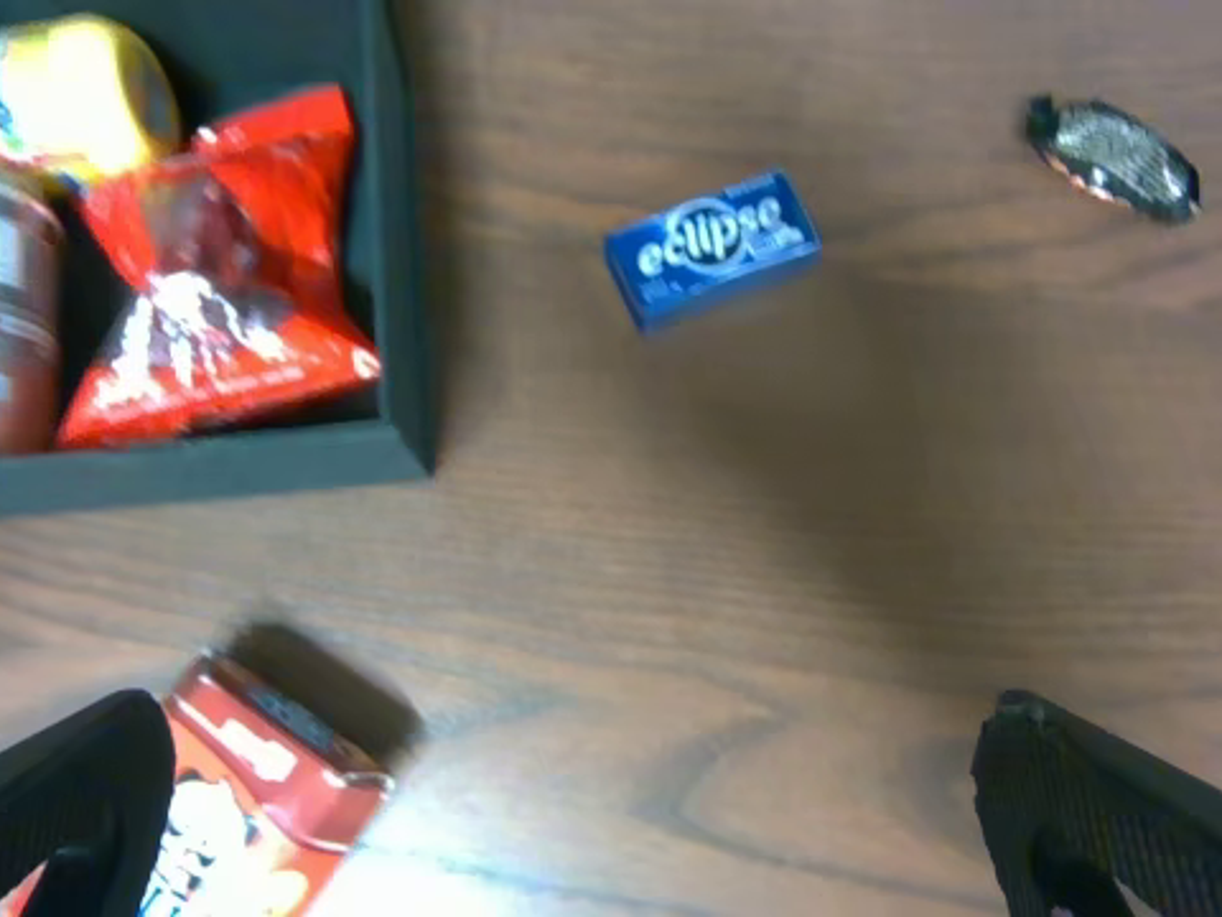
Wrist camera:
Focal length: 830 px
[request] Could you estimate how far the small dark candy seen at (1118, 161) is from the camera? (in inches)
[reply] 13.3 in
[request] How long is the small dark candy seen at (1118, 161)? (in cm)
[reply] 7.4 cm
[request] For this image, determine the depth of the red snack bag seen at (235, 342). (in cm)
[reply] 26.2 cm
